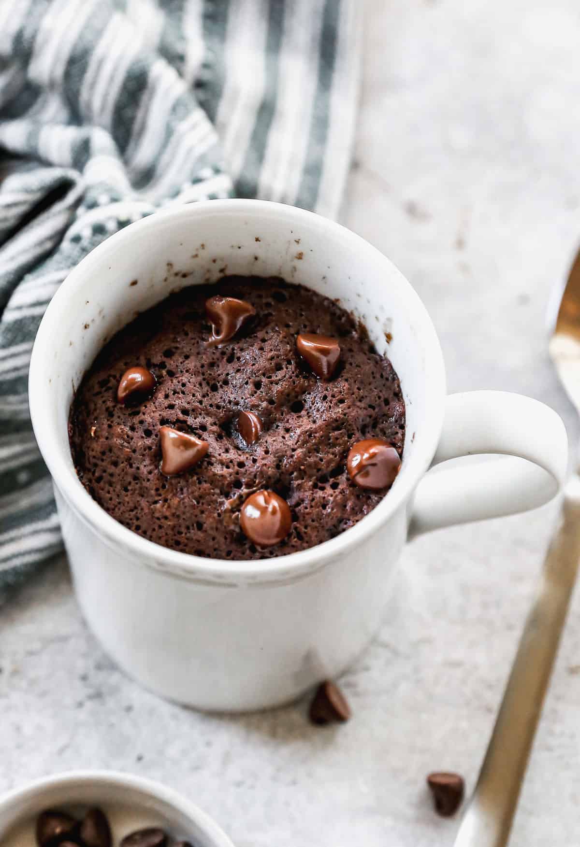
The distance of the mug rim at (192, 561) from the chocolate mug cake at (239, 421) is about 41 millimeters.
The depth of pixel (273, 684) exceeds that of the melted chocolate chip at (266, 518) by 48 millimeters.
The distance between the camera and the chocolate mug cake comes out to 333 millimeters.
The z-distance from the camera to the mug rim at (192, 561) is 303 millimeters.
In the depth comparison of pixel (113, 377) and pixel (3, 21), the closer one is pixel (113, 377).
